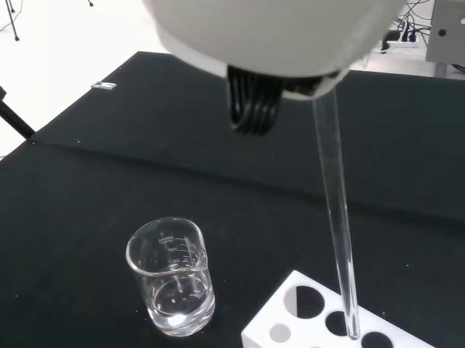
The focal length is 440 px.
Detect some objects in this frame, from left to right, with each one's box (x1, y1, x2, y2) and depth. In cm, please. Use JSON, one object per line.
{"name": "clear glass beaker", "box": [126, 218, 215, 336], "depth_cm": 43.9}
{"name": "white power strip", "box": [375, 36, 420, 48], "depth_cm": 249.9}

